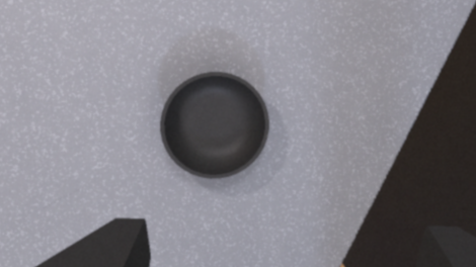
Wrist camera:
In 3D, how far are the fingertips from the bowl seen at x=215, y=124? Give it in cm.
25.1 cm.
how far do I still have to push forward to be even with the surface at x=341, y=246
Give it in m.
0.188 m.
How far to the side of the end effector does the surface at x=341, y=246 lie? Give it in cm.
Right by 6.3 cm.
